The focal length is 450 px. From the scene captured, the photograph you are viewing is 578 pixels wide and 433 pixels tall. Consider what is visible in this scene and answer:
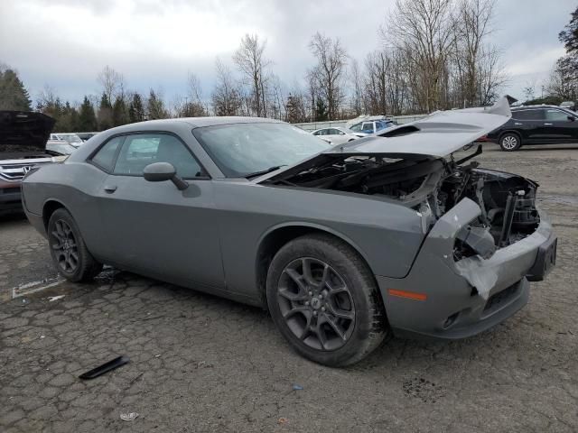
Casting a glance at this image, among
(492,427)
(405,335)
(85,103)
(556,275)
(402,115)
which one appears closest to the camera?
(492,427)

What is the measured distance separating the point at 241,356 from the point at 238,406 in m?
0.53

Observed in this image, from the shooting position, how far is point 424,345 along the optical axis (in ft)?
9.70

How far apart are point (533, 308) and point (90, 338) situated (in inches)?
127

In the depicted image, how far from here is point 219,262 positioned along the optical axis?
313 centimetres

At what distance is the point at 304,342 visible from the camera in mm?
2773

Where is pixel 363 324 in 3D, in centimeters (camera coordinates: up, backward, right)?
(-59, -249, 41)

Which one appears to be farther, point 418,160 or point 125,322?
point 125,322

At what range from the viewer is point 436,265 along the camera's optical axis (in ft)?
7.38

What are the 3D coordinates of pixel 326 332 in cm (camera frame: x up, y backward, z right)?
(-70, -274, 23)

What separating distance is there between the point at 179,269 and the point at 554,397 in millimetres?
2506

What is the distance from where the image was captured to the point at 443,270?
7.36ft

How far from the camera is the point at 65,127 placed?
5797cm

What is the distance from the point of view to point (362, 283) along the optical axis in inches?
97.2

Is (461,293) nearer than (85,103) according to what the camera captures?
Yes

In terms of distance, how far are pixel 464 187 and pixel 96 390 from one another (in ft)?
8.69

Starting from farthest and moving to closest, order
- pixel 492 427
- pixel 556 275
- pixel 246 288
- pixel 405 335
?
pixel 556 275, pixel 246 288, pixel 405 335, pixel 492 427

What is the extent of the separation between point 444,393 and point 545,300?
156 cm

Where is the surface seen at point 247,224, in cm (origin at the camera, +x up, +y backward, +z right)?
(-5, -292, -26)

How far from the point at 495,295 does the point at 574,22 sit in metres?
53.6

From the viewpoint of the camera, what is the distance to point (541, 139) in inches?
637

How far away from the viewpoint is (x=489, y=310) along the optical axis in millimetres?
2584

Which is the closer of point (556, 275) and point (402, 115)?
point (556, 275)
